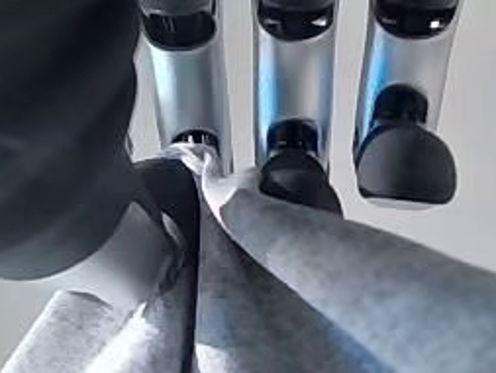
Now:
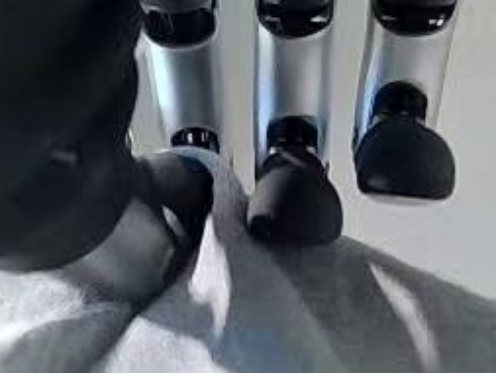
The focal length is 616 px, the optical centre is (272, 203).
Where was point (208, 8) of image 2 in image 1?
on the gripper
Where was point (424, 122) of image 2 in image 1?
on the gripper
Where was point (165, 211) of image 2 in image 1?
on the gripper
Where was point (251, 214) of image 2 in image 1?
on the gripper
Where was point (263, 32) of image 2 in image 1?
on the gripper
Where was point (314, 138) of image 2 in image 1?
on the gripper
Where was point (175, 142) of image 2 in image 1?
on the gripper
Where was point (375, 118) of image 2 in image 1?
on the gripper
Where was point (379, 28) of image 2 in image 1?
on the gripper
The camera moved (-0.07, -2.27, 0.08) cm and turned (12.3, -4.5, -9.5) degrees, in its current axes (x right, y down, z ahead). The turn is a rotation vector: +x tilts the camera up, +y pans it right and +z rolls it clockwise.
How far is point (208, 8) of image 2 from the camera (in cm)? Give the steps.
In image 1: it moves with the camera, so can't triangulate
Estimated depth ≈ 13.0 cm
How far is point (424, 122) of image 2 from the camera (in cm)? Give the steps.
In image 1: it moves with the camera, so can't triangulate
Estimated depth ≈ 14.1 cm
